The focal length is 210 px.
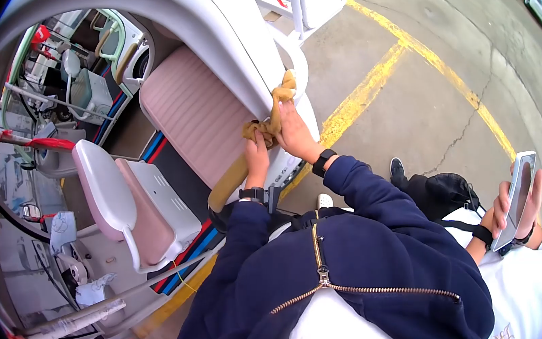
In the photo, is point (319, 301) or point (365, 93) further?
point (365, 93)

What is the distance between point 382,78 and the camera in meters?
1.293

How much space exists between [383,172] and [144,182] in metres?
1.564

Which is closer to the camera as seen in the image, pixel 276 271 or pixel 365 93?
pixel 276 271

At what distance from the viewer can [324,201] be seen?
4.175ft

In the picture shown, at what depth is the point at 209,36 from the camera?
18.5cm

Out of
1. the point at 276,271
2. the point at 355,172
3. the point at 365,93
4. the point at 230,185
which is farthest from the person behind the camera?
the point at 365,93

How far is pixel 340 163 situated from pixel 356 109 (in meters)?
1.095

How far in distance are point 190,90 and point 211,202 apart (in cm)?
53.6

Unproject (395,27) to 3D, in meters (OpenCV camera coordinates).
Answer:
(1.093, -1.278, 1.291)

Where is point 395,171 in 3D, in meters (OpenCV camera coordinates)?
(0.811, 0.013, 1.194)

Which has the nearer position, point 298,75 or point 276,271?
point 276,271

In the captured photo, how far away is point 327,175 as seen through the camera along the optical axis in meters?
0.434

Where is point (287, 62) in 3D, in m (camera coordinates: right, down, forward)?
(0.043, -0.295, 0.523)

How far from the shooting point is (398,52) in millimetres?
1271

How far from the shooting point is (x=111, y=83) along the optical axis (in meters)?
1.588

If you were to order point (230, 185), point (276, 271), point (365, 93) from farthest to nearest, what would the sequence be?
point (365, 93) → point (230, 185) → point (276, 271)

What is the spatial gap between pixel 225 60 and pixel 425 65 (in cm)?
178.9

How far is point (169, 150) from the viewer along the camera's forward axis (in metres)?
1.405

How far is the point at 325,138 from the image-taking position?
137.8cm

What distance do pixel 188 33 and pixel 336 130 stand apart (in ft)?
4.288

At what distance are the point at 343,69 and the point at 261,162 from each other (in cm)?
129.0

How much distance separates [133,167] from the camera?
3.955 ft
